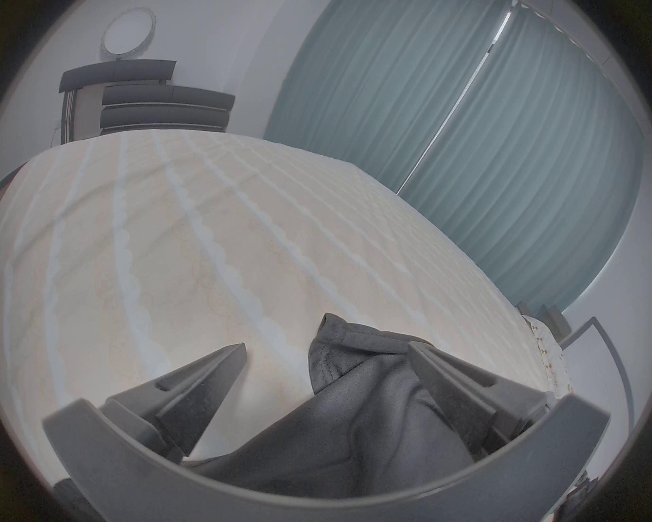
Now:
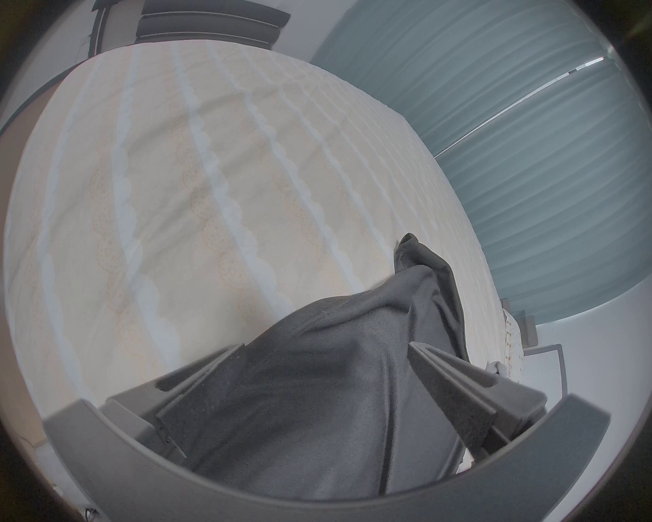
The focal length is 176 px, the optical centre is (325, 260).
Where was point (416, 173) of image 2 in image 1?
[367, 211]
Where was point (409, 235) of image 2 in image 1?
[327, 316]
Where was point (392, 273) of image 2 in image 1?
[299, 400]
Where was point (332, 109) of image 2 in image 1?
[238, 169]
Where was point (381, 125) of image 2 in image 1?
[316, 173]
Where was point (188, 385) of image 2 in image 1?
on the gripper
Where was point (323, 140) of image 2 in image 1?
[197, 208]
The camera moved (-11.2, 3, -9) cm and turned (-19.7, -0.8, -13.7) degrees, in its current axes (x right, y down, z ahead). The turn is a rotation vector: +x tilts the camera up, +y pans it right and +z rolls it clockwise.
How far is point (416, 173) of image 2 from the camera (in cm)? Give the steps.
Same point in image 1: (367, 211)
Lens distortion: too large to triangulate
Depth ≈ 43.5 cm
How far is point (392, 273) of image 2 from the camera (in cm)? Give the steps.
Same point in image 1: (299, 400)
Lens distortion: too large to triangulate
Depth ≈ 20.6 cm
